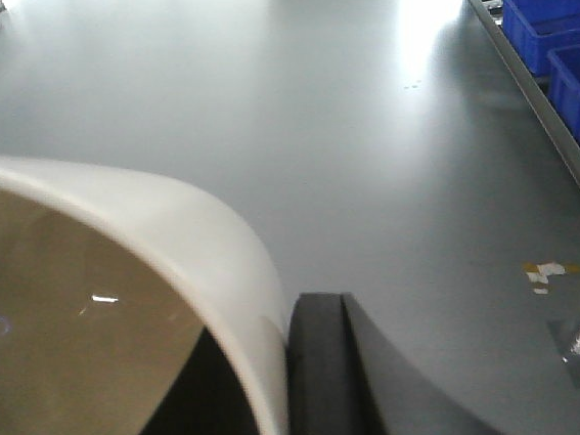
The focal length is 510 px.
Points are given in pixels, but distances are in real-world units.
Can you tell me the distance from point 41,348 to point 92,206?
0.097m

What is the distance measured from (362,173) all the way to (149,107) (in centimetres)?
91.5

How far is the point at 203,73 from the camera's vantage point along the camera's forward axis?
7.116ft

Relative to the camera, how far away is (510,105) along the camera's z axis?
1.874 m

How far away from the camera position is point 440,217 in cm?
148.6

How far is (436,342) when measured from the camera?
119.8cm

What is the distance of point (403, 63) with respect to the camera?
2.139 meters

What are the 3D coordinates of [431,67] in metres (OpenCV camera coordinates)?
(0.592, -0.633, 2.113)

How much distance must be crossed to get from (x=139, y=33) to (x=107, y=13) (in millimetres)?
351

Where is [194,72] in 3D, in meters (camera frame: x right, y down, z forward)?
(-0.416, -0.637, 2.180)

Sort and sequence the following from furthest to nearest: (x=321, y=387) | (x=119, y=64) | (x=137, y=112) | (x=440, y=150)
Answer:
1. (x=119, y=64)
2. (x=137, y=112)
3. (x=440, y=150)
4. (x=321, y=387)

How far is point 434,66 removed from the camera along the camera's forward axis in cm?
211.1

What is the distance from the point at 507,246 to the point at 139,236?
4.761ft

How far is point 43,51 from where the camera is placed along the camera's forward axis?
2.384m

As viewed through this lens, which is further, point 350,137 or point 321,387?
point 350,137

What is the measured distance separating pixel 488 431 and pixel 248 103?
1.979 metres

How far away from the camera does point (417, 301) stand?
128.1 cm

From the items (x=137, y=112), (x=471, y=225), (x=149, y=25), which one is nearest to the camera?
(x=471, y=225)

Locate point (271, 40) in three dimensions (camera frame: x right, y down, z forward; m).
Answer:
(-0.088, -0.842, 2.366)

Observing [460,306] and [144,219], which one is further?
[460,306]

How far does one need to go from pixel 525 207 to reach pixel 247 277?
5.118 ft

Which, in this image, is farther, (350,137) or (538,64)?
(350,137)

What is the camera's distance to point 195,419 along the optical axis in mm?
75
